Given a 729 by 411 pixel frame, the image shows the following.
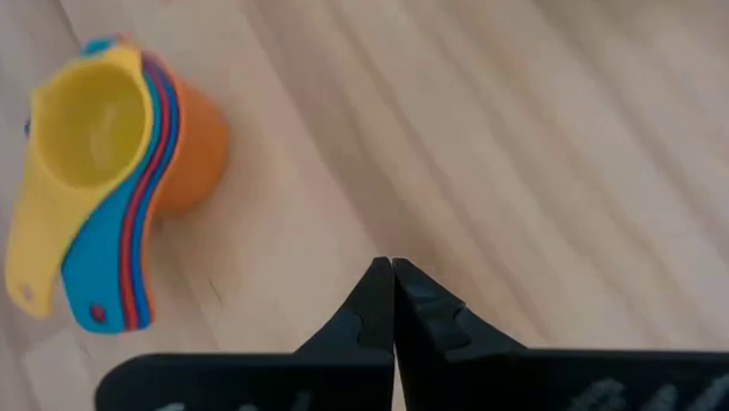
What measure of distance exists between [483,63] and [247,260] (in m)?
0.176

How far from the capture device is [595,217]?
0.635 ft

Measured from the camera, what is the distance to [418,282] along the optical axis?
0.290ft

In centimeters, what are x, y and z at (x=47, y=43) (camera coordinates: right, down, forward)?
(-23.2, -11.8, 27.2)

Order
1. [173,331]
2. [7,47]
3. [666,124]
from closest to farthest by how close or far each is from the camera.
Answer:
[666,124]
[173,331]
[7,47]

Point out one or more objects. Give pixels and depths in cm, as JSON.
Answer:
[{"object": "orange cup", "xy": [197, 146], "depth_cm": 20.3}]

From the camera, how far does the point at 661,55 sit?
0.641 ft

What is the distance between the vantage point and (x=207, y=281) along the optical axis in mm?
229

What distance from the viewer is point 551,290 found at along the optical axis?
0.635ft

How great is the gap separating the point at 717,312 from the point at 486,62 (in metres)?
0.165

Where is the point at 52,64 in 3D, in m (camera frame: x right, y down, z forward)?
(-0.227, -0.102, 0.269)

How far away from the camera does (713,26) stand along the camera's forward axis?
0.632ft

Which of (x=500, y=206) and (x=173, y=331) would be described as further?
(x=173, y=331)

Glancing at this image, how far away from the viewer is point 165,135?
0.178m

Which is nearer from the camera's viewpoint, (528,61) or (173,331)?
(528,61)

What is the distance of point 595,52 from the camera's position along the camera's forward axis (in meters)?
0.201

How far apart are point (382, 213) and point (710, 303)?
162 mm

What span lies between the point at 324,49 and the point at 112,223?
0.150 m
